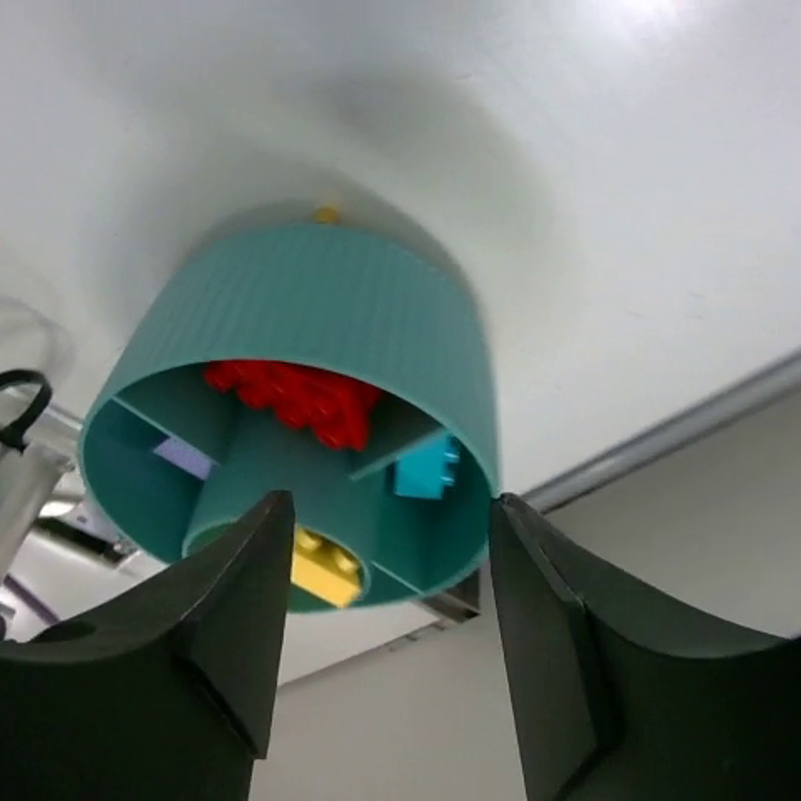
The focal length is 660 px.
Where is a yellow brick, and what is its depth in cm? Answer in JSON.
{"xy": [326, 569], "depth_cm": 19.8}
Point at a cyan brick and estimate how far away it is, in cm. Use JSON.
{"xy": [429, 468], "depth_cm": 26.3}
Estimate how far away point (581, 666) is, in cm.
7.5
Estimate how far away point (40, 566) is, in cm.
46.8
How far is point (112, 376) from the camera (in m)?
0.206
